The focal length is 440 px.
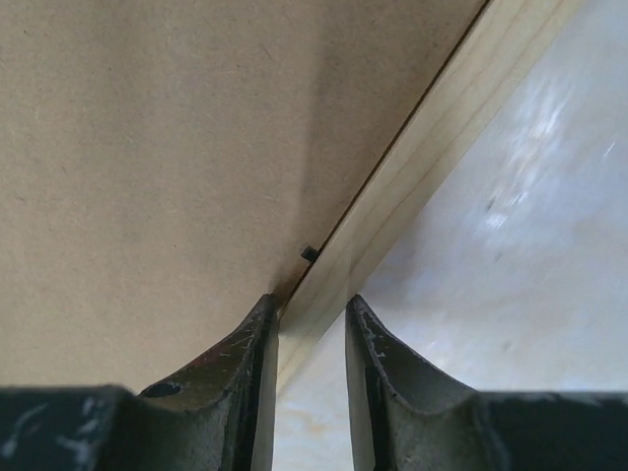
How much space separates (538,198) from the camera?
0.398ft

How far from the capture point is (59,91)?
0.131 m

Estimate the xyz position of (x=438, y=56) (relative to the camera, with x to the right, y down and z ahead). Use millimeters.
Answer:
(31, -45, 110)

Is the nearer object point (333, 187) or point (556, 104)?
point (556, 104)

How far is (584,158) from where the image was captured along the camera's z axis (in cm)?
11.4

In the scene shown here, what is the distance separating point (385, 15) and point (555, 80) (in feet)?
0.148

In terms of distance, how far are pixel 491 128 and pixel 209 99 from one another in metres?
0.077

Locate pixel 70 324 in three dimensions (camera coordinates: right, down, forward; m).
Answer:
(-0.101, 0.037, 0.183)

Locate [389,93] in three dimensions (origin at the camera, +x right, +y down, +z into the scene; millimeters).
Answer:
(20, -37, 116)

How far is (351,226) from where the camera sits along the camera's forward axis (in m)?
0.135

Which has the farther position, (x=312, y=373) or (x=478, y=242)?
(x=312, y=373)

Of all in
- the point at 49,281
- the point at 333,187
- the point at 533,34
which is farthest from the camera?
the point at 49,281

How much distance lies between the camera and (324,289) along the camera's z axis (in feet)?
0.487

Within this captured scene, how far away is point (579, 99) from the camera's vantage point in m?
0.107

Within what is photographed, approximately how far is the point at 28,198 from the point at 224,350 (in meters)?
0.107

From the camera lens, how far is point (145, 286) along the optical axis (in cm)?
16.3

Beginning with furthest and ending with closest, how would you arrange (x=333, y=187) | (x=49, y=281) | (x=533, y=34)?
(x=49, y=281) > (x=333, y=187) > (x=533, y=34)

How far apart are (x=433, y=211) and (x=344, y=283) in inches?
1.50

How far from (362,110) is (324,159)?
0.018 metres

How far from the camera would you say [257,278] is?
150 millimetres

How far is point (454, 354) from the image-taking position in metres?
0.155

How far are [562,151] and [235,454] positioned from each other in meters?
0.107
